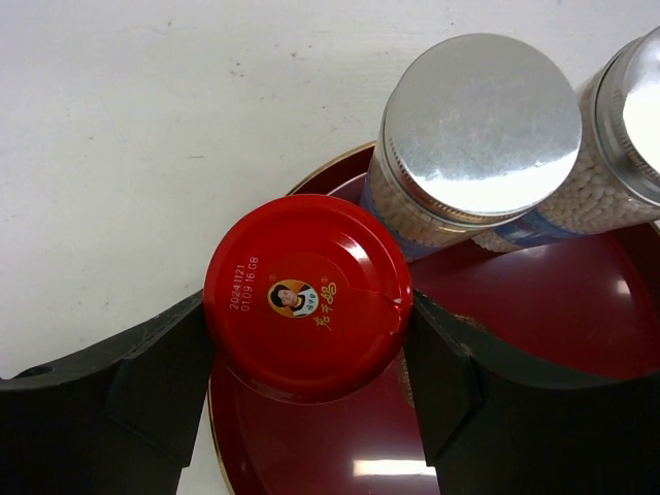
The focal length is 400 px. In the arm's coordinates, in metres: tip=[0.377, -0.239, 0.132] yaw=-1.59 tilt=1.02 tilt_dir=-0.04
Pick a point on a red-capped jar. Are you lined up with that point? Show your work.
Red-capped jar: pixel (307, 293)
Where the gripper would land if it went straight down: (309, 298)
Error right in the image ≈ 0.000 m
Error up in the image ≈ 0.000 m
Image right, in the arm's axes = (cos(yaw), sin(yaw)) = (cos(-1.59), sin(-1.59)) = (-0.019, -1.000)
Image up, in the arm's axes = (-sin(yaw), cos(yaw)) = (1.000, -0.019)
Move = error right × image right + error up × image up = 0.000 × (-0.019, -1.000) + 0.000 × (1.000, -0.019) = (0.000, 0.000) m
New position = tip + move = (0.377, -0.239) + (0.000, 0.000) = (0.377, -0.239) m
Length of the move = √(0.000² + 0.000²) = 0.000 m
Lined up (within 0.02 m)? 0.000 < 0.02, so yes
